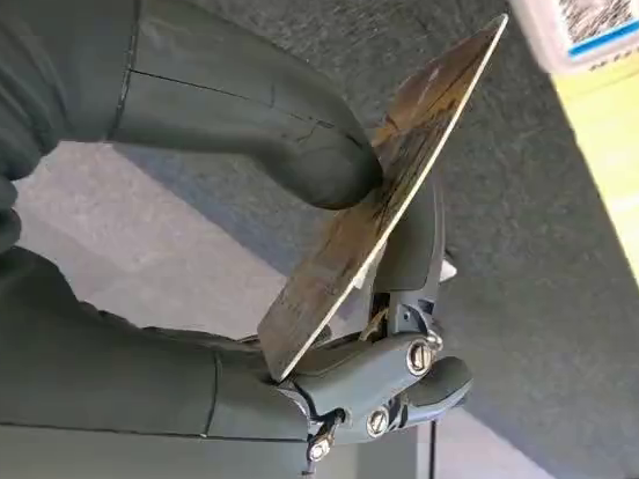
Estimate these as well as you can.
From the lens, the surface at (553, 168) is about 114 centimeters away.
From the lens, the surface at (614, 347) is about 177 centimeters away.
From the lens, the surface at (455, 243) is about 144 centimeters away.
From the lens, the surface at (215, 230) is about 156 centimeters away.
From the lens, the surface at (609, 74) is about 19 centimeters away.
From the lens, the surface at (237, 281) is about 179 centimeters away.
